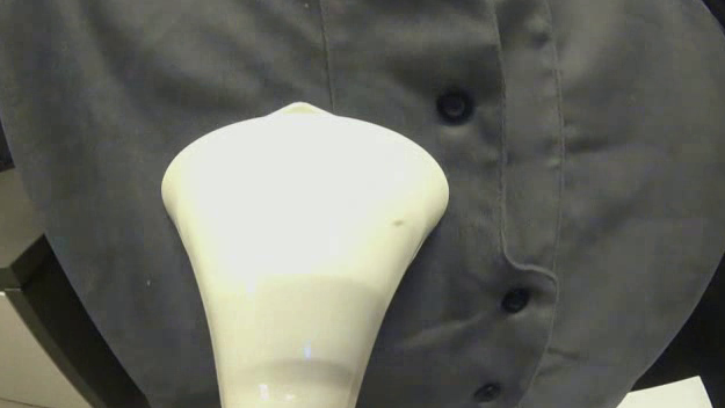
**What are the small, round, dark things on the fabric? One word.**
Buttons

**What's the distance from my viewpoint to the spot at (x=539, y=400)? Reply in plain English.**
The camera is 19.5 cm from the spot at (x=539, y=400).

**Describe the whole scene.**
A smooth, glossy white object with a wide, rounded top that narrows downward is in front of dark grey fabric. The fabric has stitched seams and a line of dark buttons to the right of the white object. Parts of other light and dark surfaces show at the lower corners.

**The grey buttoned shirt @ (x=181, y=79) vs the point @ (x=297, y=276): is the first one nearer the camera?**
No.

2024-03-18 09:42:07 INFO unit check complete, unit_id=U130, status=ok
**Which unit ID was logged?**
The logged unit ID is U130.

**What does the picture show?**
It shows a glossy white flared object in front of a dark grey buttoned garment.

**Is the spot at (x=519, y=215) less than 35 cm from the camera?**
Yes.

